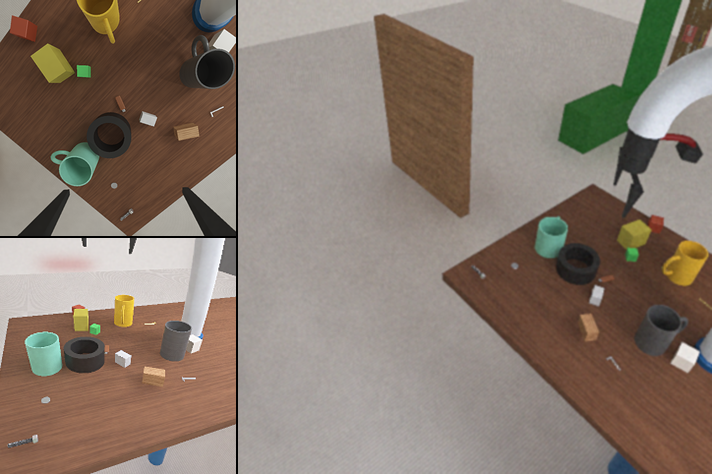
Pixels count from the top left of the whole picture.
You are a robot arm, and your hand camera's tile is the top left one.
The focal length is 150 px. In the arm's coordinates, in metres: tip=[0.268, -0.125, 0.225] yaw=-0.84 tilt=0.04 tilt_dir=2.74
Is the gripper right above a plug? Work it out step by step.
Plug: at (120, 103)
Going straight down, the gripper lands at: (128, 120)
Error right in the image ≈ -0.019 m
Error up in the image ≈ 0.046 m
Image right, in the arm's axes = (cos(yaw), sin(yaw)) = (cos(-0.84), sin(-0.84)) = (0.667, -0.745)
Image up, in the arm's axes = (-sin(yaw), cos(yaw)) = (0.745, 0.667)
Move = error right × image right + error up × image up = -0.019 × (0.667, -0.745) + 0.046 × (0.745, 0.667) = (0.022, 0.045) m
Goal = tip + move = (0.268, -0.125) + (0.022, 0.045) = (0.290, -0.080) m
Length of the move = √(0.022² + 0.045²) = 0.050 m
Lined up (within 0.02 m)? 0.050 ≥ 0.02, so no
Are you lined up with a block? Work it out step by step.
Block: at (148, 118)
Going straight down, the gripper lands at: (128, 120)
Error right in the image ≈ 0.050 m
Error up in the image ≈ 0.010 m
Image right, in the arm's axes = (cos(yaw), sin(yaw)) = (cos(-0.84), sin(-0.84)) = (0.667, -0.745)
Image up, in the arm's axes = (-sin(yaw), cos(yaw)) = (0.745, 0.667)
Move = error right × image right + error up × image up = 0.050 × (0.667, -0.745) + 0.010 × (0.745, 0.667) = (0.041, -0.031) m
Goal = tip + move = (0.268, -0.125) + (0.041, -0.031) = (0.309, -0.156) m
Length of the move = √(0.041² + (-0.031)²) = 0.051 m
Lined up (within 0.02 m)? 0.051 ≥ 0.02, so no
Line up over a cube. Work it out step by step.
Cube: at (83, 71)
Going straight down, the gripper lands at: (128, 120)
Error right in the image ≈ -0.104 m
Error up in the image ≈ 0.127 m
Image right, in the arm's axes = (cos(yaw), sin(yaw)) = (cos(-0.84), sin(-0.84)) = (0.667, -0.745)
Image up, in the arm's axes = (-sin(yaw), cos(yaw)) = (0.745, 0.667)
Move = error right × image right + error up × image up = -0.104 × (0.667, -0.745) + 0.127 × (0.745, 0.667) = (0.025, 0.162) m
Goal = tip + move = (0.268, -0.125) + (0.025, 0.162) = (0.293, 0.037) m
Length of the move = √(0.025² + 0.162²) = 0.164 m
Lined up already (within 0.02 m)? 0.164 ≥ 0.02, so no
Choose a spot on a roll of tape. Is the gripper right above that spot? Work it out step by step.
Roll of tape: at (105, 147)
Going straight down, the gripper lands at: (128, 120)
Error right in the image ≈ -0.061 m
Error up in the image ≈ -0.069 m
Image right, in the arm's axes = (cos(yaw), sin(yaw)) = (cos(-0.84), sin(-0.84)) = (0.667, -0.745)
Image up, in the arm's axes = (-sin(yaw), cos(yaw)) = (0.745, 0.667)
Move = error right × image right + error up × image up = -0.061 × (0.667, -0.745) + (-0.069) × (0.745, 0.667) = (-0.092, -0.001) m
Goal = tip + move = (0.268, -0.125) + (-0.092, -0.001) = (0.176, -0.126) m
Length of the move = √((-0.092)² + (-0.001)²) = 0.092 m
Lined up (within 0.02 m)? 0.092 ≥ 0.02, so no
